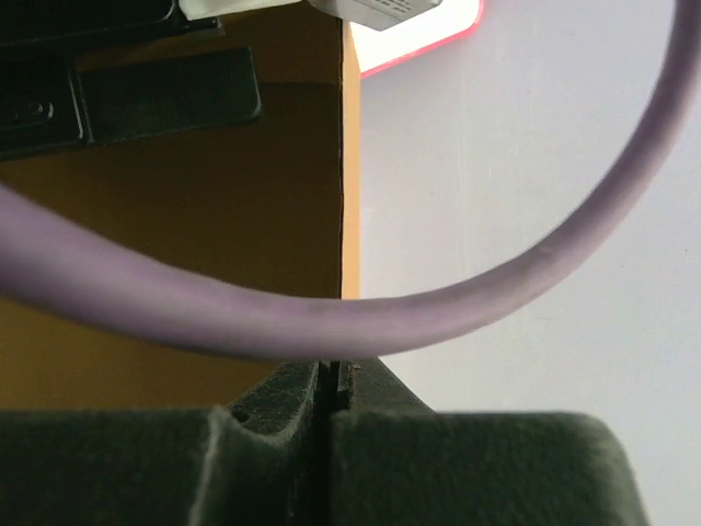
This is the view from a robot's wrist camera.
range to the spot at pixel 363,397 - 0.081 meters.
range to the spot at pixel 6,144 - 0.136 meters.
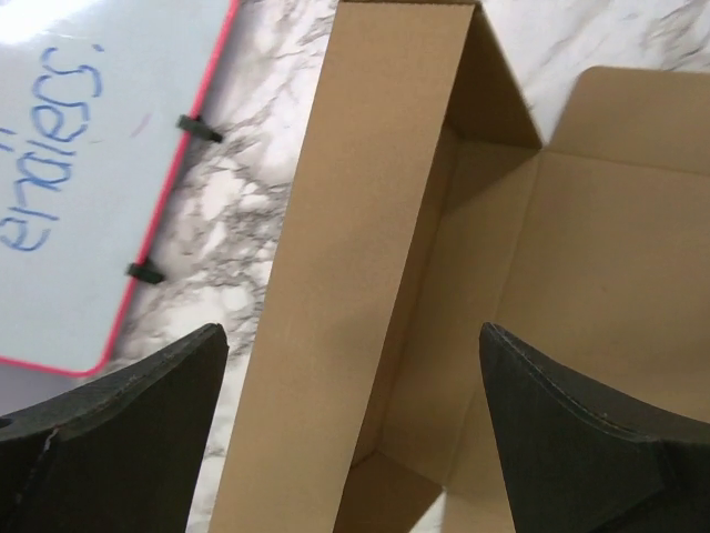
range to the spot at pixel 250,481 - 0.209 meters.
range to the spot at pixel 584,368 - 0.308 meters.
